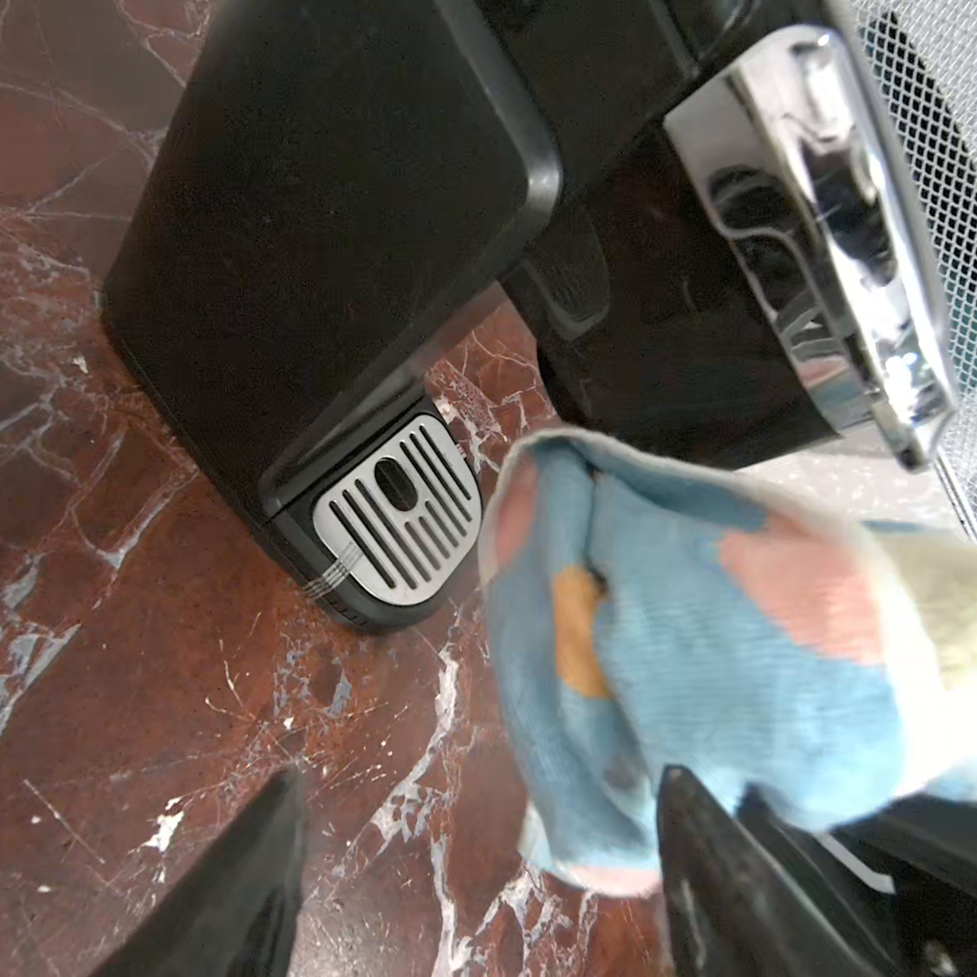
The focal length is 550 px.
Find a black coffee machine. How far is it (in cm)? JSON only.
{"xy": [639, 157], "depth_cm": 11.7}
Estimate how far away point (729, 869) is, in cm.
6.9
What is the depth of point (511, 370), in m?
0.42
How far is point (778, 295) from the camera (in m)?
0.12
